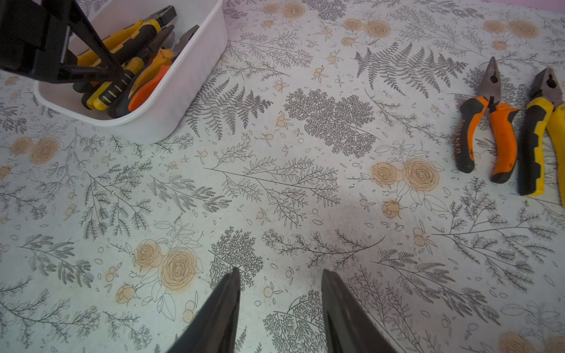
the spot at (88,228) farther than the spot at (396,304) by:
4.6 centimetres
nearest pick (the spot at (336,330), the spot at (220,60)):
The spot at (336,330)
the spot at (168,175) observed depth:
25.1 centimetres
